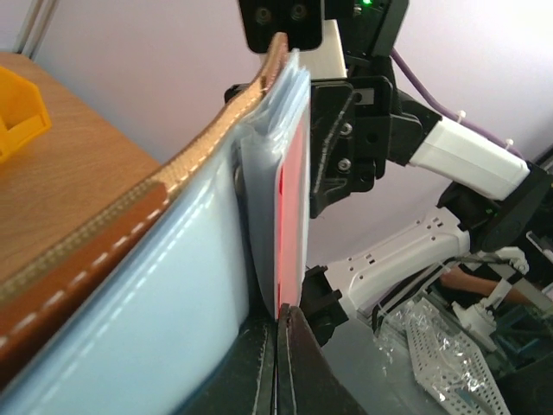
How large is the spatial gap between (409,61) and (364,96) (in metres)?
0.528

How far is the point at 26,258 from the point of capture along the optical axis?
0.380 metres

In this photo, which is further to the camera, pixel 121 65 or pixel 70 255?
pixel 121 65

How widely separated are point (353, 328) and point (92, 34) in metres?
0.844

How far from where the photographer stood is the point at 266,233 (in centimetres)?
8.2

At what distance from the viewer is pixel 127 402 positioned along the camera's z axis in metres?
0.052

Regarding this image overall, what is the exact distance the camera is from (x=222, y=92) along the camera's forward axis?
0.708 metres

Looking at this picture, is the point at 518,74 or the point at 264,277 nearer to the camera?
the point at 264,277

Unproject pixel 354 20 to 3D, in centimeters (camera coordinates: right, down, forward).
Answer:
(5.6, -12.8, 23.2)

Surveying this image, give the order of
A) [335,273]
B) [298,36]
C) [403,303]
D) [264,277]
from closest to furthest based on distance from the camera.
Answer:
[264,277]
[298,36]
[335,273]
[403,303]

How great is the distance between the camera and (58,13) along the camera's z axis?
70.9 cm

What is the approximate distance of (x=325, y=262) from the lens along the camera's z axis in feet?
2.655

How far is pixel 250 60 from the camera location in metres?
0.681

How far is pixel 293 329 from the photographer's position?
7.6 centimetres

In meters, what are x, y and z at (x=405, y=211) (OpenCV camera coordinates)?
(0.287, 0.014, 0.736)

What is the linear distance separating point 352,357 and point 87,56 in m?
0.835

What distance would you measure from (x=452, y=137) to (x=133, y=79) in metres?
0.656
